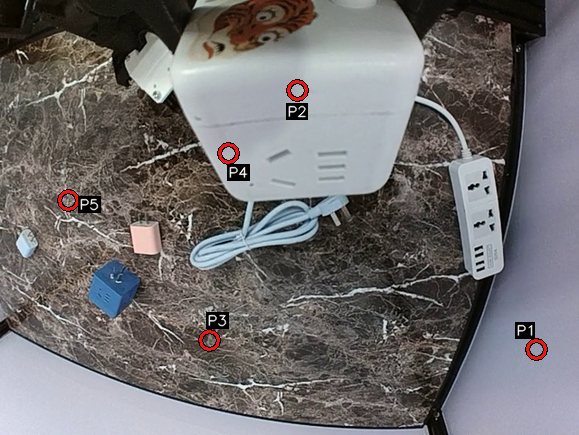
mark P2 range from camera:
6.0 cm
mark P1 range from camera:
29.0 cm
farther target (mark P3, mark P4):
Mark P3
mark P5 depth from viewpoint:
43.6 cm
